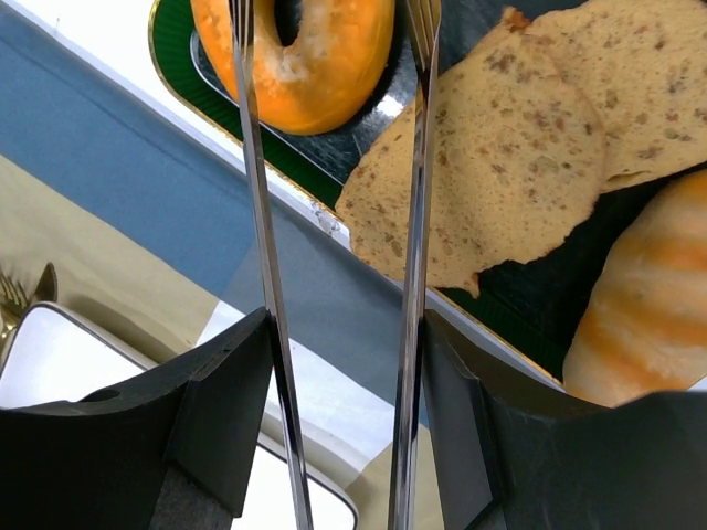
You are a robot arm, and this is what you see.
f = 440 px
(1) A speaker who always confuses left and right asks for 'the left one' of the brown slice located at (519, 165) and the doughnut located at (315, 82) in this picture. Which do they actually want, the brown slice located at (519, 165) or the doughnut located at (315, 82)?
Solution: the brown slice
(2) If objects are stored in an array ordered by image column, with index 0 at the left, which gets the last index: the brown slice located at (519, 165) or the doughnut located at (315, 82)?
Solution: the brown slice
